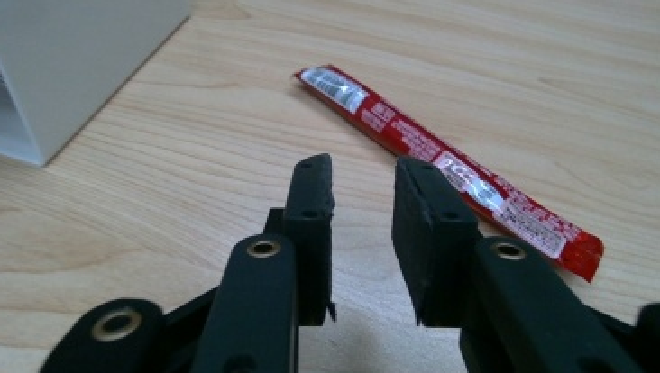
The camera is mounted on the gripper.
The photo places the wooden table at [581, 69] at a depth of 8.8 inches.
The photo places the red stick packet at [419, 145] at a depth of 6.5 inches.
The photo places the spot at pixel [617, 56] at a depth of 9.2 inches.
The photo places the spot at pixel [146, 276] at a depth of 5.4 inches.
